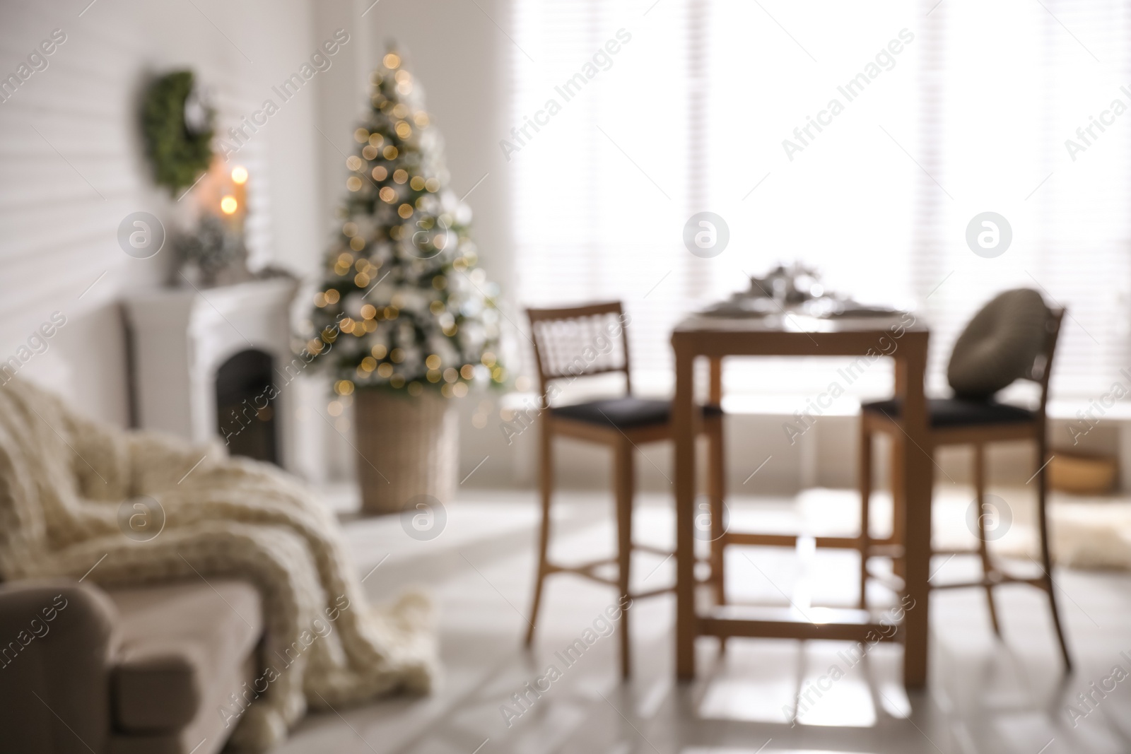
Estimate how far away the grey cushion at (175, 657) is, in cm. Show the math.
Endpoints: (186, 582), (186, 753)
Physical size ≈ 33.1 cm
Apparent size = 753 - 582 = 171 px
Focal length ≈ 1010 px
Depth = focal length × physical size / apparent size = 1010 × 33.1 / 171 = 195.5 cm
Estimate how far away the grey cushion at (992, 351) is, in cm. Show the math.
Endpoints: (1025, 288), (978, 400)
Physical size ≈ 32.4 cm
Apparent size = √((1025 - 978)² + (400 - 288)²) = 121 px
Depth = focal length × physical size / apparent size = 1010 × 32.4 / 121 = 270.4 cm
